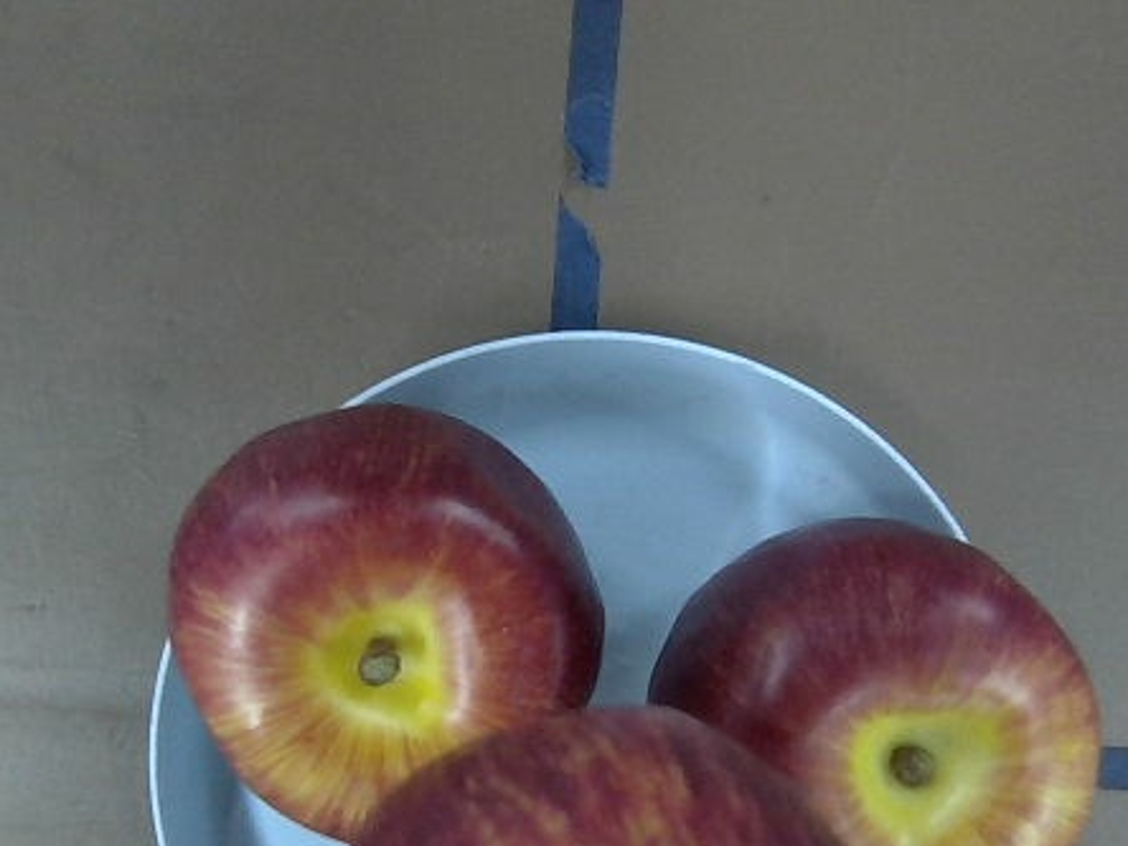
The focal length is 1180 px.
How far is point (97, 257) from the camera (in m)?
0.251
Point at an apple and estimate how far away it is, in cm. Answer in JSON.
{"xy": [384, 603], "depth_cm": 19.0}
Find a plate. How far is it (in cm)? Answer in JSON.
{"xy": [679, 450], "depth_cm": 24.8}
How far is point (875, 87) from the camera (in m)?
0.246
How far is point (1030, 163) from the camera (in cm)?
24.8
